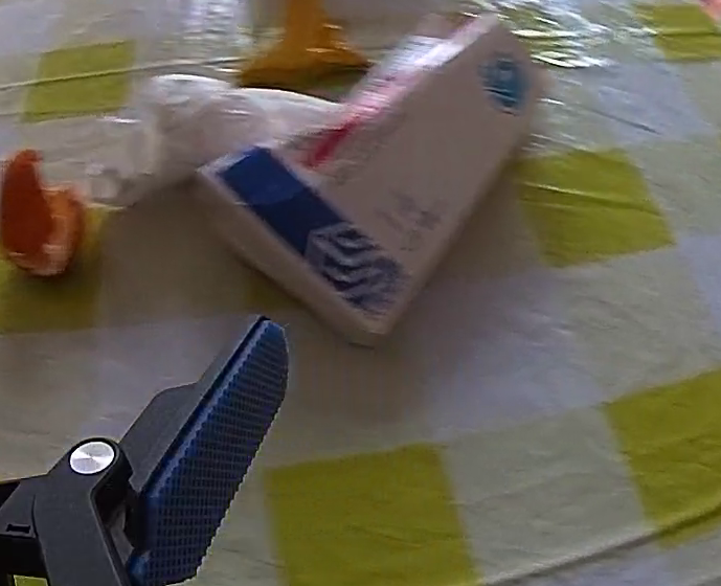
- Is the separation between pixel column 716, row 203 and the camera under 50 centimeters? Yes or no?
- yes
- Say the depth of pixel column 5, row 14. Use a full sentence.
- Pixel column 5, row 14 lies at roughly 32.6 centimeters from the camera.
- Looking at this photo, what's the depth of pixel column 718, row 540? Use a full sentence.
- Measured from the camera, pixel column 718, row 540 is 17.6 centimeters away.
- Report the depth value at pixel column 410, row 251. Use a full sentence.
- Pixel column 410, row 251 is at a depth of 21.2 centimeters.
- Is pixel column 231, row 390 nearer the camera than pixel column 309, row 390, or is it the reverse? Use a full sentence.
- For pixel column 231, row 390 versus pixel column 309, row 390, closer to the camera is pixel column 231, row 390.
